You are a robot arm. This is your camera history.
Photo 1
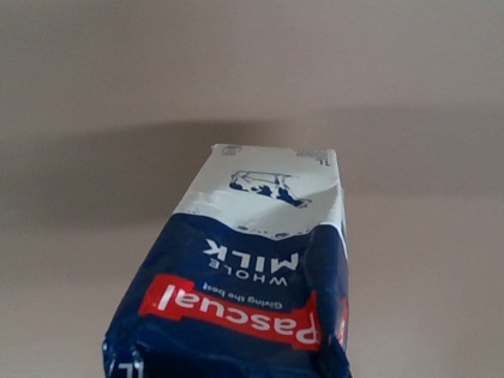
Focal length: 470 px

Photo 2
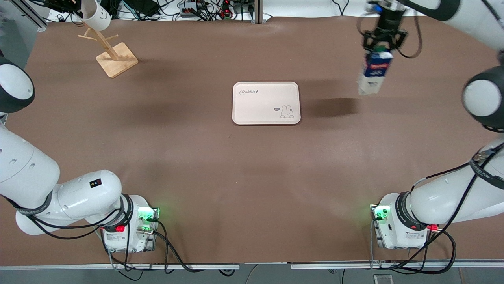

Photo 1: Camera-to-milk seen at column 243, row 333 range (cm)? About 12.9 centimeters.
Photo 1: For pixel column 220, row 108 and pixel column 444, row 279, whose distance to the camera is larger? Pixel column 444, row 279.
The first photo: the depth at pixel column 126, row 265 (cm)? About 45.3 centimeters.
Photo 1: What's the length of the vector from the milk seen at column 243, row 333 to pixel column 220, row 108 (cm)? About 27.8 centimeters.
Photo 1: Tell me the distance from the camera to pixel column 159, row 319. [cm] About 12.7 centimeters.
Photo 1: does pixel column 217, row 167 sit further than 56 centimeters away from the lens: Nope.
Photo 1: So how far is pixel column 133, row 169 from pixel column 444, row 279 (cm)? About 32.5 centimeters.
